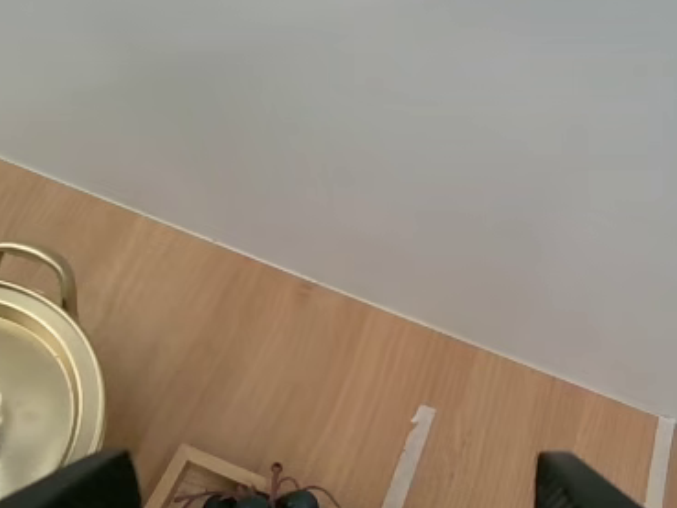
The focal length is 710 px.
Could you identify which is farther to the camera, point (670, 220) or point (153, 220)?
point (153, 220)

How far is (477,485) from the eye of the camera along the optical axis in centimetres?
44.7

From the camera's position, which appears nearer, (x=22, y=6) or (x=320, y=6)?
(x=320, y=6)

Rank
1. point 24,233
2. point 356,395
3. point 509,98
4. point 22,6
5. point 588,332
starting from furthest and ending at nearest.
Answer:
point 24,233 > point 356,395 > point 588,332 > point 22,6 > point 509,98

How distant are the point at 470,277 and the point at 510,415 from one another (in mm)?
106

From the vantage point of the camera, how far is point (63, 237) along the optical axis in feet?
1.734

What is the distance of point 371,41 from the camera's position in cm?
33.6

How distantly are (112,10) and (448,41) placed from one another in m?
0.183

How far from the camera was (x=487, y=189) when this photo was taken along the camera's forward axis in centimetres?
38.1

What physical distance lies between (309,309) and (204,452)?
130 millimetres

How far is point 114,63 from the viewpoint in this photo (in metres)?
0.423

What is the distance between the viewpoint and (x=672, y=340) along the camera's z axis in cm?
41.4

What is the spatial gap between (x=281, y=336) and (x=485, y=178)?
196 millimetres

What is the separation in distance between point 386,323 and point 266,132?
168 mm

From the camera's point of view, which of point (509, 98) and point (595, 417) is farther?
point (595, 417)

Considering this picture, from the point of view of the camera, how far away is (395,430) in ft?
1.526

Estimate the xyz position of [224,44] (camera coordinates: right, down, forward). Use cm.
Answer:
(-5.7, -10.6, 37.6)

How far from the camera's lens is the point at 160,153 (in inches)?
18.74

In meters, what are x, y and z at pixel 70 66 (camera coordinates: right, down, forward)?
(-0.156, -0.110, 0.442)

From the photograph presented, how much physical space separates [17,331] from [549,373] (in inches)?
13.42

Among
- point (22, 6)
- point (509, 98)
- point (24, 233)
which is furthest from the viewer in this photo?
point (24, 233)

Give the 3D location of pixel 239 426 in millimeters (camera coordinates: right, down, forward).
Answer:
(-62, 111, 459)

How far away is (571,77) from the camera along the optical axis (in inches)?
12.03
